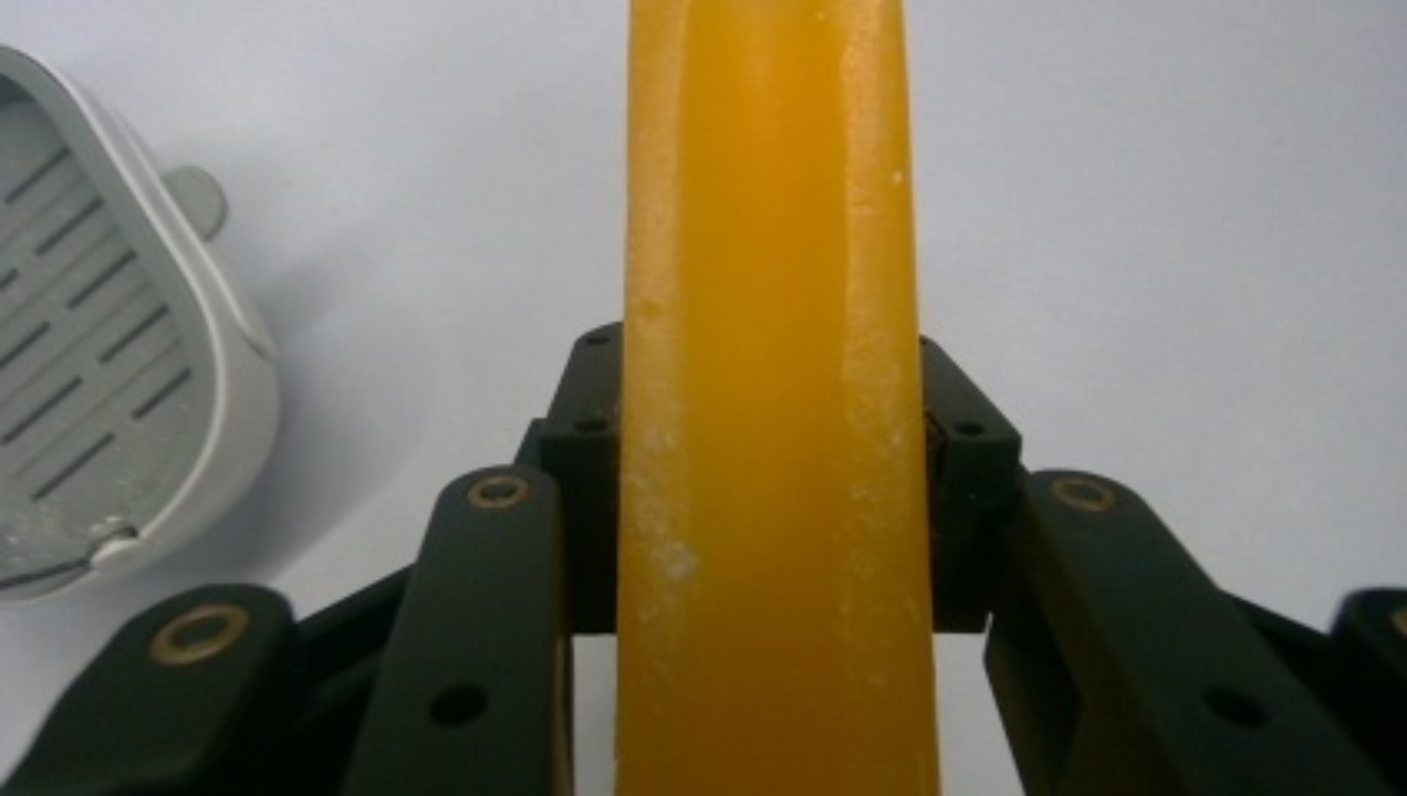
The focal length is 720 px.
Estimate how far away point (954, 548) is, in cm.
8.3
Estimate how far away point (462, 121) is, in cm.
22.6
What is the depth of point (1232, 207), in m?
0.239
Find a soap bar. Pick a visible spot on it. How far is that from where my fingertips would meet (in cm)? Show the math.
Where the fingertips would meet: pixel (735, 367), depth ~ 10.8 cm
Soap bar: pixel (774, 621), depth ~ 7.1 cm
Forward = object depth - fingertip depth = 7.1 - 10.8 = -3.7 cm
Right of the fingertips ~ 0.2 cm
Down from the fingertips ~ 2.7 cm
Total distance = sqrt(forward**2 + right**2 + down**2) = sqrt((-3.7)**2 + 0.2**2 + 2.7**2) = 4.6 cm
